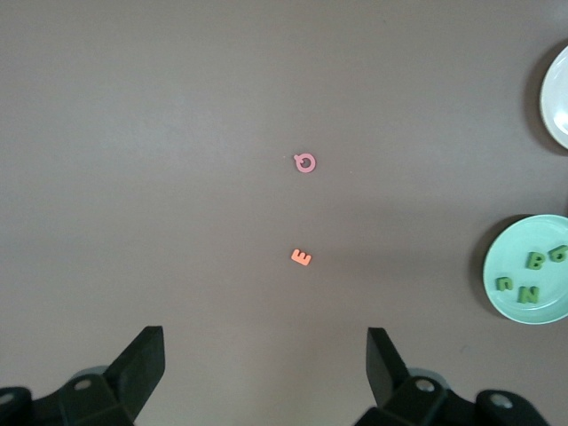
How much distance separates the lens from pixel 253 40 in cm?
57.0

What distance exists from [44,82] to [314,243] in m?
0.541

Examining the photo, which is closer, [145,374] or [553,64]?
[145,374]

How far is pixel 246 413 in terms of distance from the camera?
66.6 centimetres

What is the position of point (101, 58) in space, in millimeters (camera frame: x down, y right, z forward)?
(-267, -312, 575)

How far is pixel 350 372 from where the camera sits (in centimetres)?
65.4

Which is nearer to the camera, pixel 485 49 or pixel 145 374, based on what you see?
pixel 145 374

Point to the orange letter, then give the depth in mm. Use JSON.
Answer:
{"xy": [302, 257], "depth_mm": 615}

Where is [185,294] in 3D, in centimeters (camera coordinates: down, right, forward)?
(14.3, -18.8, 63.3)

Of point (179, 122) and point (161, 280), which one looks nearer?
point (179, 122)

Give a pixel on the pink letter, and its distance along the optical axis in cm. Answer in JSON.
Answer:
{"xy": [304, 162], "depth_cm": 59.7}

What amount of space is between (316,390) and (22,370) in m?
0.565

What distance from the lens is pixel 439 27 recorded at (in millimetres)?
566

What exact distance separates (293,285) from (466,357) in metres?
0.359

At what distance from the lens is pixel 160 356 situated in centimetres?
14.5

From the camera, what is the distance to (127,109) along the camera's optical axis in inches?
23.09

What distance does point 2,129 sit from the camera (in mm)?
592

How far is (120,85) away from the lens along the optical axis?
58.1 cm

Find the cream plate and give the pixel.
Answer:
[556,98]

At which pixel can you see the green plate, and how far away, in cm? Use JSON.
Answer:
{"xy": [524, 232], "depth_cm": 60.9}

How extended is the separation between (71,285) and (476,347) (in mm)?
766
